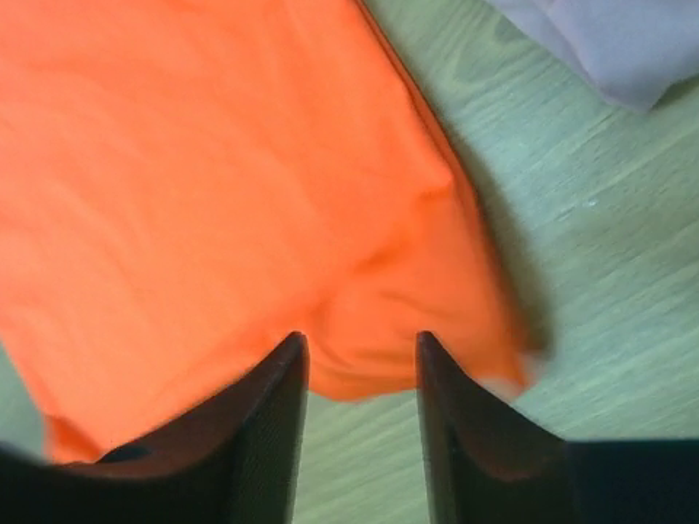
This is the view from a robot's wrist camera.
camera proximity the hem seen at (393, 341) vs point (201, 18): hem seen at (393, 341)
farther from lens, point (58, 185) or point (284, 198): point (58, 185)
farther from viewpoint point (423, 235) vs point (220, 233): point (220, 233)
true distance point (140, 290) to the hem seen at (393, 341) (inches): 8.3
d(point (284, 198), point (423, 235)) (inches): 3.5
